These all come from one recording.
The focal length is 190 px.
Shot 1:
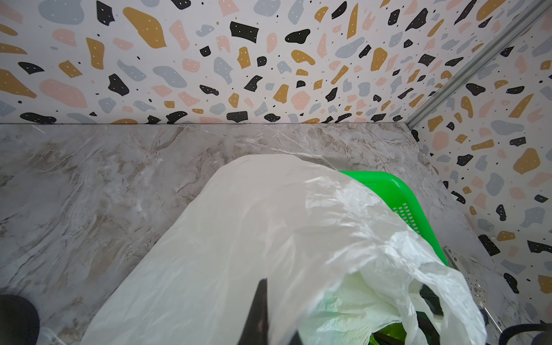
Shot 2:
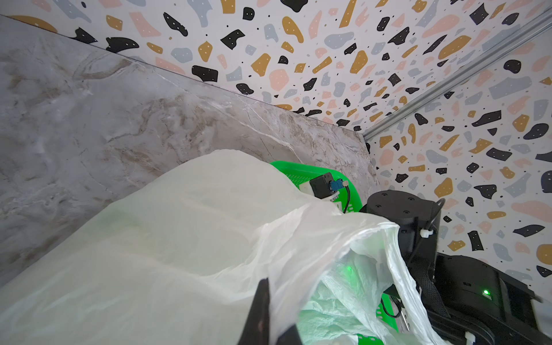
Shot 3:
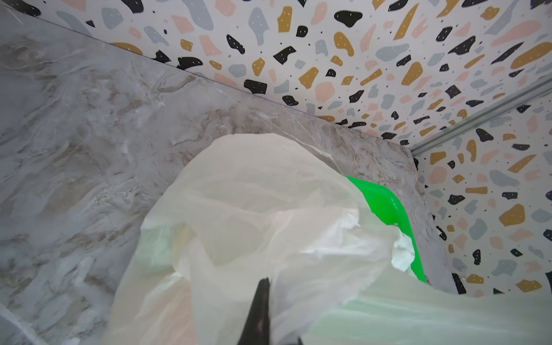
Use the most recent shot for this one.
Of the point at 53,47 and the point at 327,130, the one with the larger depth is the point at 327,130.
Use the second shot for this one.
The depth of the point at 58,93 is 27.8 cm.
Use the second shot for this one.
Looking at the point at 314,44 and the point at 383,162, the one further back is the point at 383,162.
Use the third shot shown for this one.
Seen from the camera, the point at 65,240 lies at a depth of 23.7 cm.
